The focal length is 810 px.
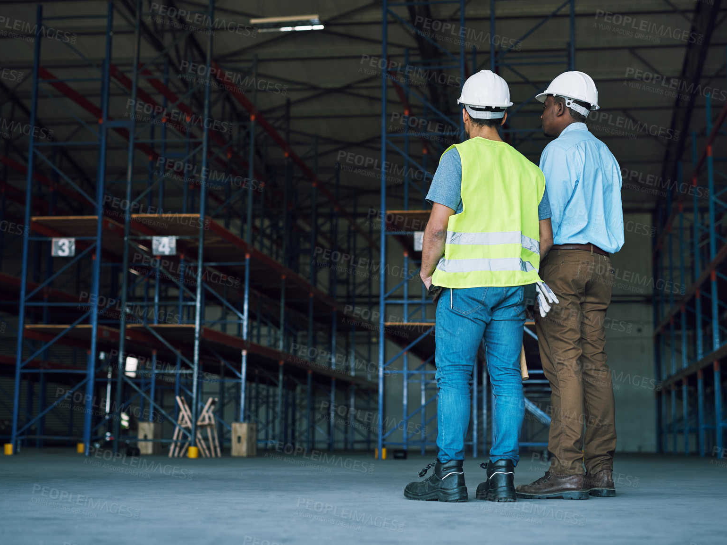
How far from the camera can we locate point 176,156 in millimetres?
18542

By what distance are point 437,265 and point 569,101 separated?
1368mm

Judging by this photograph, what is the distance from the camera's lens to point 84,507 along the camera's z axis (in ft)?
10.8

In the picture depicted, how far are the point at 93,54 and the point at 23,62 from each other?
70.7 inches

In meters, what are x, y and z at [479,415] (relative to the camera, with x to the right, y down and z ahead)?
(3.60, 4.44, 24.93)

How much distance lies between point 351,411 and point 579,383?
20112 mm

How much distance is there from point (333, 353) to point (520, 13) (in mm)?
11043

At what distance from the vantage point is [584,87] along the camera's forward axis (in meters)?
4.47

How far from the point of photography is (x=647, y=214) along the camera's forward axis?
28.0 meters

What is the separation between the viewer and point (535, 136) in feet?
74.3

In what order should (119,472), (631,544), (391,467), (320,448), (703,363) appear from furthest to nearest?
(320,448), (703,363), (391,467), (119,472), (631,544)

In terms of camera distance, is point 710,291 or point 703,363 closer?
point 703,363

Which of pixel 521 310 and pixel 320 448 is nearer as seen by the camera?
pixel 521 310

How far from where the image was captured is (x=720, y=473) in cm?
715

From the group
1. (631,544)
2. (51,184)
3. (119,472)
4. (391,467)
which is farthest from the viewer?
(51,184)

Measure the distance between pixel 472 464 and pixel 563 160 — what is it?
5.06 metres

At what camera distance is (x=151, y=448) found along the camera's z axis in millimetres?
14281

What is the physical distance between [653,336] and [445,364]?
2572cm

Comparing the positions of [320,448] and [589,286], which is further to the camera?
[320,448]

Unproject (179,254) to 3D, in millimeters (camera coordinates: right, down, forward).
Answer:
(-3397, -331, 14927)

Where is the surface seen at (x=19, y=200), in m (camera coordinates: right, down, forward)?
(-9.11, -1.91, 21.40)

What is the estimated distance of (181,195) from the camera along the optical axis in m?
27.5

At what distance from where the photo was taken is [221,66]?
19.8 metres
